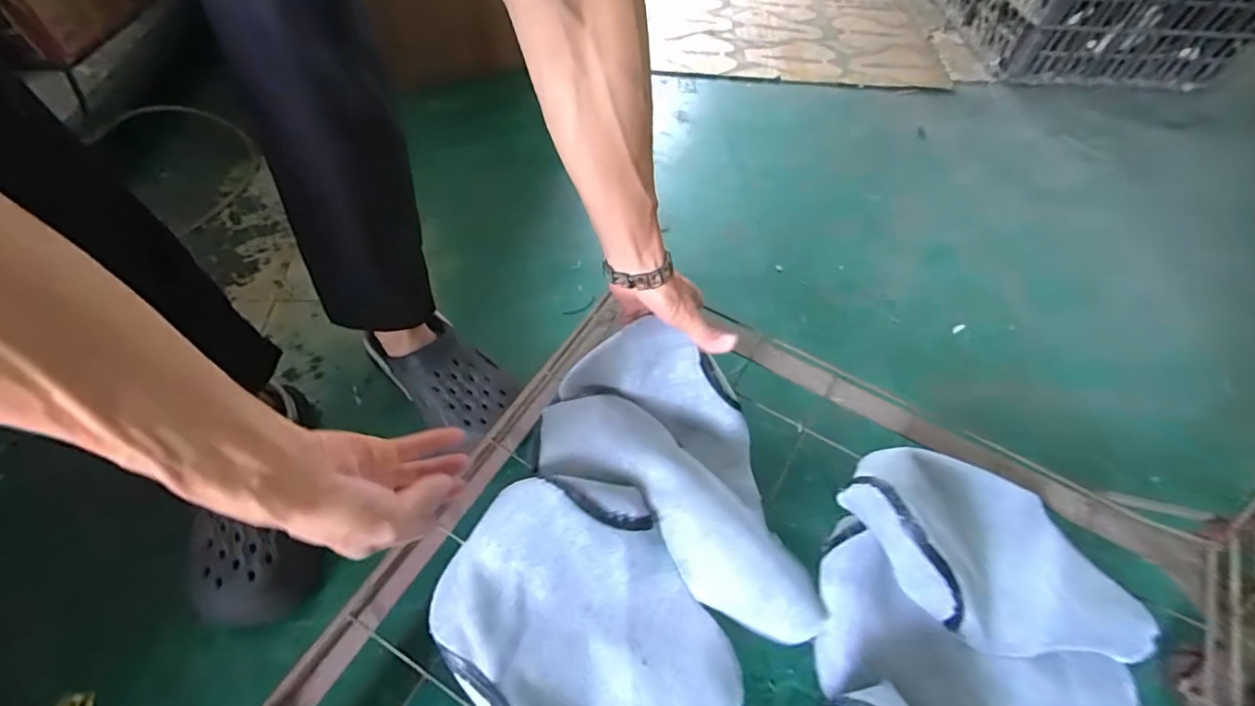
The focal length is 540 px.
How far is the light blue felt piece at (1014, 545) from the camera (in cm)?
51.6
